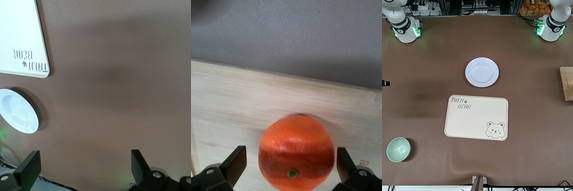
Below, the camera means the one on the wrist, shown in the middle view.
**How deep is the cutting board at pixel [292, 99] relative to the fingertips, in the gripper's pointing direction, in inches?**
0.5 inches ahead.

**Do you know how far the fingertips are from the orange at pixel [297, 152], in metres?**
It measures 0.040 metres.

